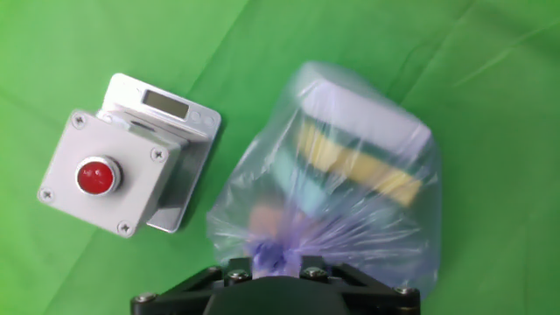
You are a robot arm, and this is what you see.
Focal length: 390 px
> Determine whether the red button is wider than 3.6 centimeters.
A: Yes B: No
B
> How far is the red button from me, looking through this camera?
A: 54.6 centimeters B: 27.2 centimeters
B
